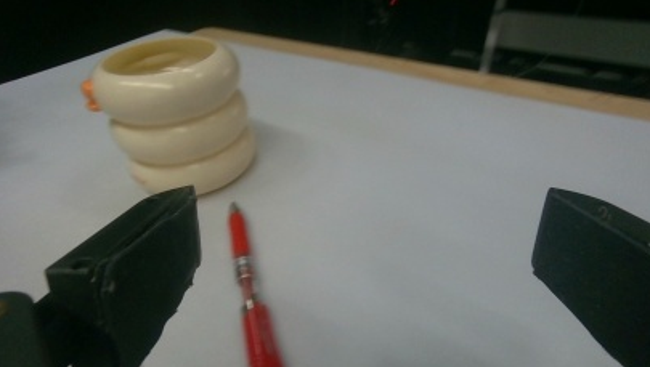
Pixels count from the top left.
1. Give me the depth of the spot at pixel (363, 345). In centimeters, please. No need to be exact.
18 centimeters
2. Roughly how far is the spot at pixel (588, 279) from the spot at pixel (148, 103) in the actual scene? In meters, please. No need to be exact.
0.24 meters
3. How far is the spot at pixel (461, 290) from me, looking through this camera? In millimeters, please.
200 millimeters
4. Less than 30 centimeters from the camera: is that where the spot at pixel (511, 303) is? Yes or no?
yes
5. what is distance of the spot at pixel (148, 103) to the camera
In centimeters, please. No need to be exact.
22 centimeters
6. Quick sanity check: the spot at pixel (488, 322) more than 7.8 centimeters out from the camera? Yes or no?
yes
